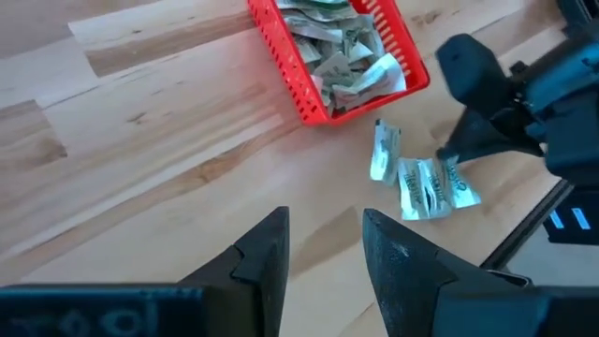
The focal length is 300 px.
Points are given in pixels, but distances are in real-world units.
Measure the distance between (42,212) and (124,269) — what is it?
61mm

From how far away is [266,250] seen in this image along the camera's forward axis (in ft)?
0.238

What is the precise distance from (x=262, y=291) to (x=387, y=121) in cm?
27.2

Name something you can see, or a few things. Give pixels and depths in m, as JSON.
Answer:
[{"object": "basket", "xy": [342, 56], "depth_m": 0.246}]

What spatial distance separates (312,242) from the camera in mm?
256

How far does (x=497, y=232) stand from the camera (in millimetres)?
345

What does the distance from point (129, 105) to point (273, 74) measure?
11.8cm

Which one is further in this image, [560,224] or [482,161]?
[560,224]

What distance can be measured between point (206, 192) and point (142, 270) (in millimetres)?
68

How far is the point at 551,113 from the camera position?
0.220 m

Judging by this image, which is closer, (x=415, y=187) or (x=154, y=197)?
(x=154, y=197)

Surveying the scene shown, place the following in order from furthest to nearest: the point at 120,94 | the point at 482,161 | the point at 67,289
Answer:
1. the point at 482,161
2. the point at 120,94
3. the point at 67,289

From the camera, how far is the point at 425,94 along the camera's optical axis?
334 mm

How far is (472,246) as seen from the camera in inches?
12.85

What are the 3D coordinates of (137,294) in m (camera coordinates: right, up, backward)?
(-0.019, -0.014, -0.035)

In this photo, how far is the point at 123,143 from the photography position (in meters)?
0.215

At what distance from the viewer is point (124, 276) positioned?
202 millimetres

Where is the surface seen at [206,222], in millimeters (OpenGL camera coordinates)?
(-72, -38, -227)
